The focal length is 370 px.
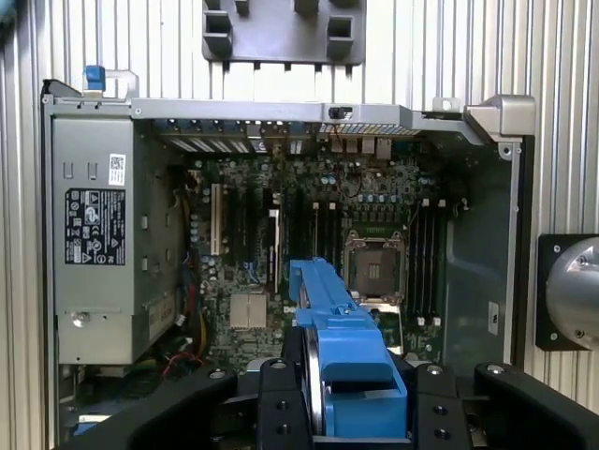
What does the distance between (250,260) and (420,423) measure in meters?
0.386

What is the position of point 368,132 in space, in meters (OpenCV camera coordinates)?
(0.073, -0.103, 0.392)

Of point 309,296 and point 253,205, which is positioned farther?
point 253,205

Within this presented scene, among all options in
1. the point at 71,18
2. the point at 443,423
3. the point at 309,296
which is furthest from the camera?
the point at 71,18

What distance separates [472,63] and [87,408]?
594 mm

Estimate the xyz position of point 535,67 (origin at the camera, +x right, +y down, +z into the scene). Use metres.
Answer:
(0.316, -0.218, 0.489)

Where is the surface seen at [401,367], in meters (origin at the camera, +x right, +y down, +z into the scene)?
(0.033, 0.045, 0.120)

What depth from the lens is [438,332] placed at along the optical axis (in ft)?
1.556

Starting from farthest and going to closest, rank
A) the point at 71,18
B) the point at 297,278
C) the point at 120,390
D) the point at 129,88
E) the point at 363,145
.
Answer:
the point at 71,18
the point at 363,145
the point at 120,390
the point at 129,88
the point at 297,278

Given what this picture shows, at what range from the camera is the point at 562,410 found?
92 mm

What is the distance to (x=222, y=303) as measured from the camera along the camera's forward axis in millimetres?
468

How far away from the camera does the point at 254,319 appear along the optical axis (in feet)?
1.516

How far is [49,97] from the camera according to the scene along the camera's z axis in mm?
300

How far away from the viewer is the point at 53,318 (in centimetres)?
31.1

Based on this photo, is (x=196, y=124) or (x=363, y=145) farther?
(x=363, y=145)

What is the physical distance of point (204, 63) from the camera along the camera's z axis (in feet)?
1.561

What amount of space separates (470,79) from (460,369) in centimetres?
37.1

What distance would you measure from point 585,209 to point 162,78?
1.944 ft

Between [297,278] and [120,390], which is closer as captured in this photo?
[297,278]

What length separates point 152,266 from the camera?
357mm

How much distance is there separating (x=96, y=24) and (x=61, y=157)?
267 millimetres

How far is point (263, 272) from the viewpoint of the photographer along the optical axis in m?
0.467

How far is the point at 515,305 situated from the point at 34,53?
2.044 feet
